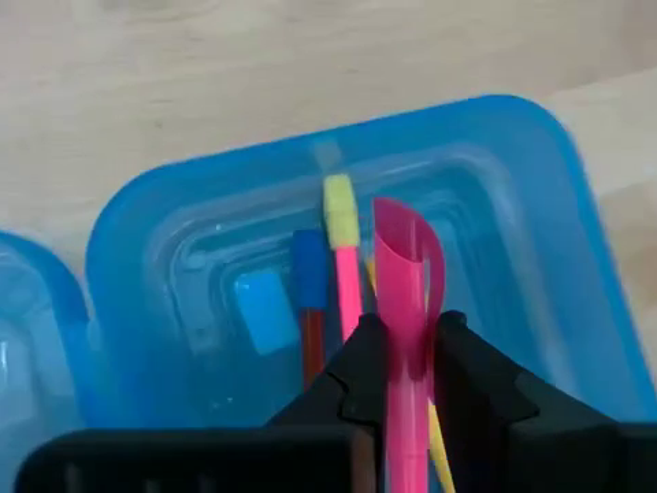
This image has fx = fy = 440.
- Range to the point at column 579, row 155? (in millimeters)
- I'd say 151 mm.
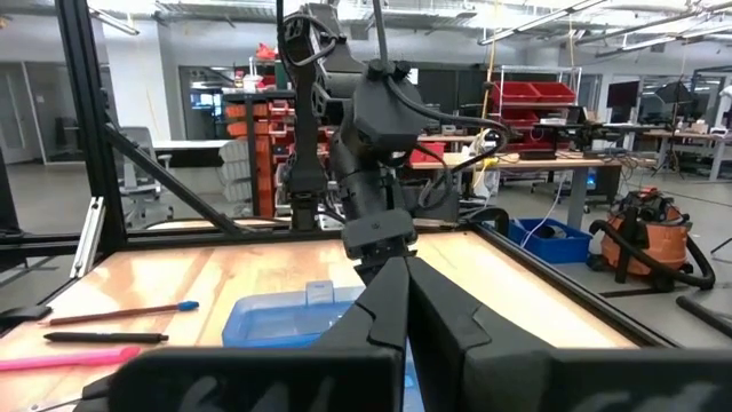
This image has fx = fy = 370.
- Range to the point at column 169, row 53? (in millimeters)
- I'd say 4418 mm.
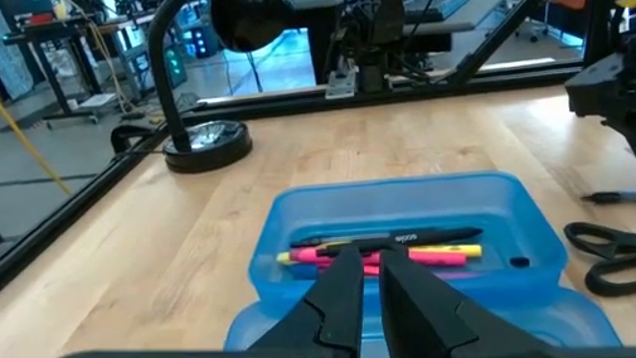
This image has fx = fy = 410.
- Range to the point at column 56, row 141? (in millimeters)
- I'd say 3570 mm.
